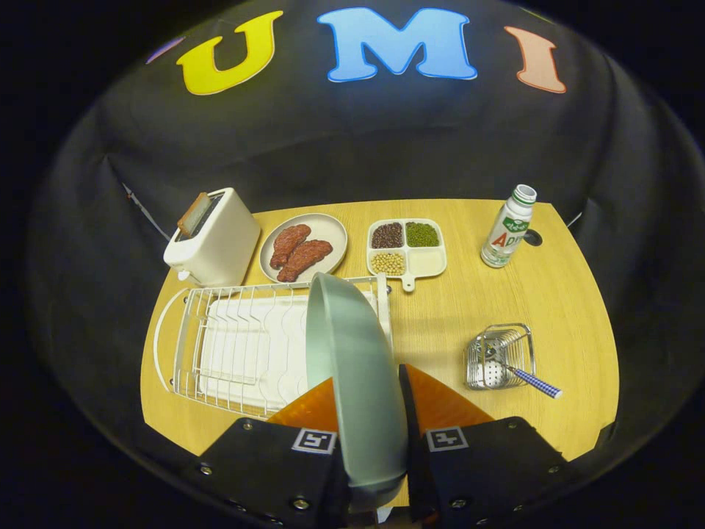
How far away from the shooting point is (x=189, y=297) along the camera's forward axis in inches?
15.65

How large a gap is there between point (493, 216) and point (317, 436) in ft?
2.056

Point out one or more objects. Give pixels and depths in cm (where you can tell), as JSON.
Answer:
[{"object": "blue-and-white checked handle", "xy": [530, 380]}, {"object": "pale grey-green round plate", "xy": [354, 368]}, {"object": "white toaster", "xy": [216, 239], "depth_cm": 41.0}, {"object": "white wire dish rack", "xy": [238, 346]}, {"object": "small metal mesh basket", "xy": [497, 357]}, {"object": "green label", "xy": [508, 226], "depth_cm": 32.9}]

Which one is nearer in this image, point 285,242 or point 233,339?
point 233,339

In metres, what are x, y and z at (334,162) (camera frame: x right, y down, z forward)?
(-0.057, -0.318, 0.599)

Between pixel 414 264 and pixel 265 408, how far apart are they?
413mm

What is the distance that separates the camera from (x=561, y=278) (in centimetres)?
37.1

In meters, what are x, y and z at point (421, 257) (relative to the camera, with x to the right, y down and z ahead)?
(0.134, -0.016, 0.459)

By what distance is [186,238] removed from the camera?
385 mm

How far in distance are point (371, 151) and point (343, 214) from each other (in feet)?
0.693

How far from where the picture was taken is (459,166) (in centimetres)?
58.0

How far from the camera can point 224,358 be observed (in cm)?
38.6

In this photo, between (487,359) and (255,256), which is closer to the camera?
(487,359)

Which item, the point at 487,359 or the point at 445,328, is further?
the point at 445,328

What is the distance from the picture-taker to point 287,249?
0.518 metres

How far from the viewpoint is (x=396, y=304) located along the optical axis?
0.419 m

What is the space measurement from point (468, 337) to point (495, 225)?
0.749 feet

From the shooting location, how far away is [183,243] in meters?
0.373
